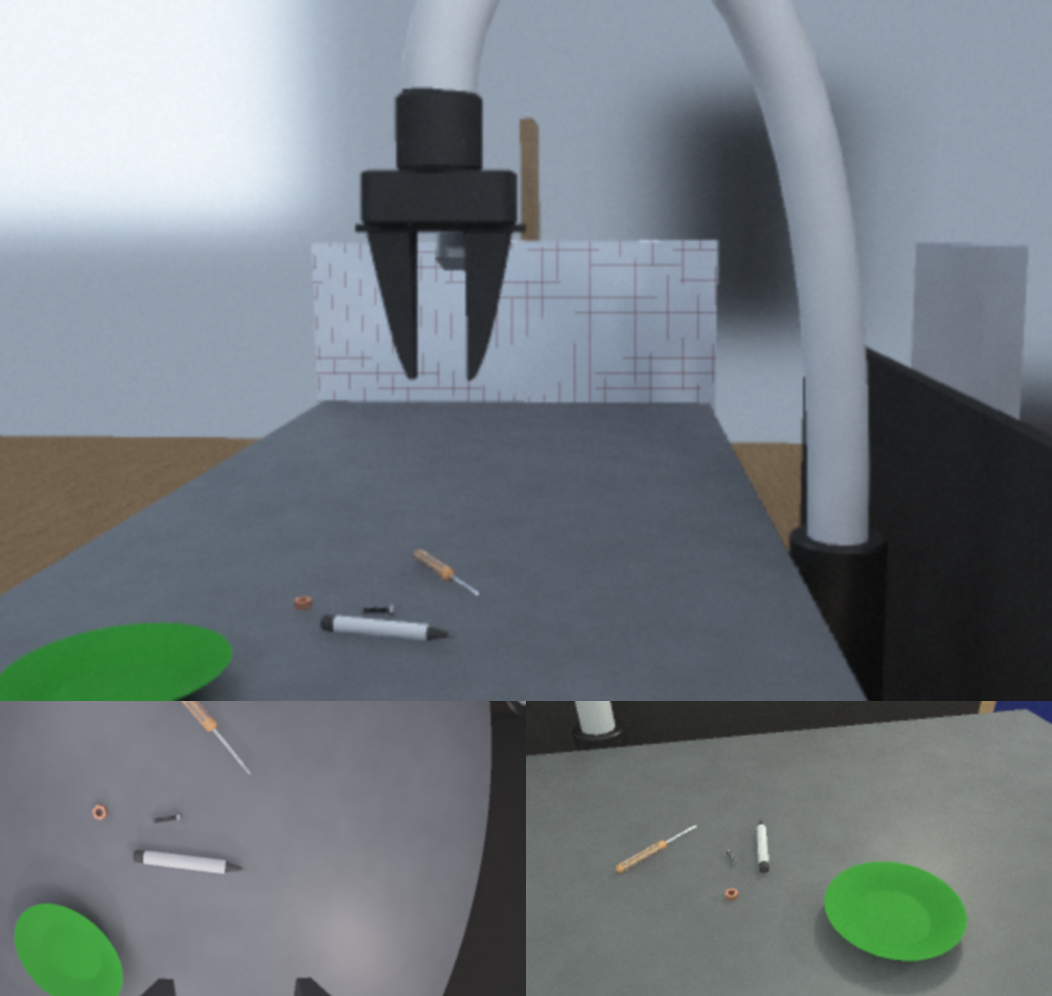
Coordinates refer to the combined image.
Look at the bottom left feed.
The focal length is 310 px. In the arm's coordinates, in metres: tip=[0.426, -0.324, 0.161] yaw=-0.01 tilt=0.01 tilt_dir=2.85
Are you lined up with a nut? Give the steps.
Nut: pixel (105, 812)
Where the gripper would land: (235, 845)
Error right in the image ≈ -0.124 m
Error up in the image ≈ 0.036 m
Image right, in the arm's axes = (cos(yaw), sin(yaw)) = (cos(-0.01), sin(-0.01)) = (1.000, -0.010)
Image up, in the arm's axes = (-sin(yaw), cos(yaw)) = (0.010, 1.000)
Move = error right * image right + error up * image up = -0.124 * (1.000, -0.010) + 0.036 * (0.010, 1.000) = (-0.124, 0.037) m
Target = tip + move = (0.426, -0.324) + (-0.124, 0.037) = (0.302, -0.287) m
Distance to move = sqrt((-0.124)^2 + 0.037^2) = 0.129 m
Lined up (within 0.02 m)? 0.129 >= 0.02, so no
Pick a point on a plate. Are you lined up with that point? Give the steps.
Plate: pixel (68, 957)
Where the gripper would land: (235, 845)
Error right in the image ≈ -0.207 m
Error up in the image ≈ -0.136 m
Image right, in the arm's axes = (cos(yaw), sin(yaw)) = (cos(-0.01), sin(-0.01)) = (1.000, -0.010)
Image up, in the arm's axes = (-sin(yaw), cos(yaw)) = (0.010, 1.000)
Move = error right * image right + error up * image up = -0.207 * (1.000, -0.010) + (-0.136) * (0.010, 1.000) = (-0.208, -0.134) m
Target = tip + move = (0.426, -0.324) + (-0.208, -0.134) = (0.218, -0.458) m
Distance to move = sqrt((-0.208)^2 + (-0.134)^2) = 0.247 m
Lined up (within 0.02 m)? 0.247 >= 0.02, so no
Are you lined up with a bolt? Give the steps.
Bolt: pixel (169, 819)
Where the gripper would land: (235, 845)
Error right in the image ≈ -0.060 m
Error up in the image ≈ 0.027 m
Image right, in the arm's axes = (cos(yaw), sin(yaw)) = (cos(-0.01), sin(-0.01)) = (1.000, -0.010)
Image up, in the arm's axes = (-sin(yaw), cos(yaw)) = (0.010, 1.000)
Move = error right * image right + error up * image up = -0.060 * (1.000, -0.010) + 0.027 * (0.010, 1.000) = (-0.060, 0.028) m
Target = tip + move = (0.426, -0.324) + (-0.060, 0.028) = (0.366, -0.296) m
Distance to move = sqrt((-0.060)^2 + 0.028^2) = 0.066 m
Lined up (within 0.02 m)? 0.066 >= 0.02, so no
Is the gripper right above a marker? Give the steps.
Marker: pixel (185, 862)
Where the gripper would land: (235, 845)
Error right in the image ≈ -0.047 m
Error up in the image ≈ -0.012 m
Image right, in the arm's axes = (cos(yaw), sin(yaw)) = (cos(-0.01), sin(-0.01)) = (1.000, -0.010)
Image up, in the arm's axes = (-sin(yaw), cos(yaw)) = (0.010, 1.000)
Move = error right * image right + error up * image up = -0.047 * (1.000, -0.010) + (-0.012) * (0.010, 1.000) = (-0.047, -0.012) m
Target = tip + move = (0.426, -0.324) + (-0.047, -0.012) = (0.379, -0.336) m
Distance to move = sqrt((-0.047)^2 + (-0.012)^2) = 0.049 m
Lined up (within 0.02 m)? 0.049 >= 0.02, so no
